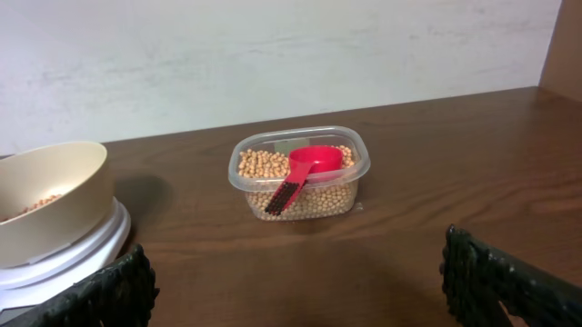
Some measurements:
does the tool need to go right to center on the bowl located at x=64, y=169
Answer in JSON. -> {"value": false}
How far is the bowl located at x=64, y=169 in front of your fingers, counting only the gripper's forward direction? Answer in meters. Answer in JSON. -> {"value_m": 0.265}
